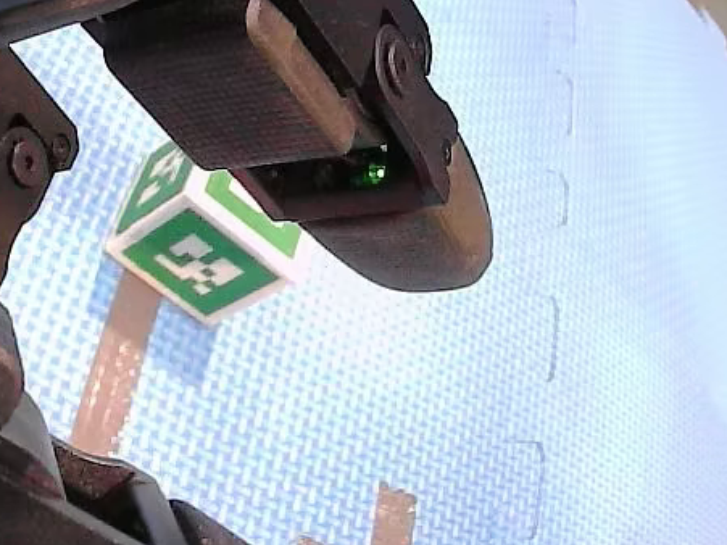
Which of point (373,365) and point (687,176) is at the greater distance from the camera?
point (687,176)
Find the distance between point (265,305) and the camera. Report lengths in inches. No need to be exact.
11
which of point (484,391) and point (308,497) does the camera see from farther away
point (484,391)
Tell me the distance from the viewpoint to point (232,392). Report lengths in inches. No need to be exact.
10
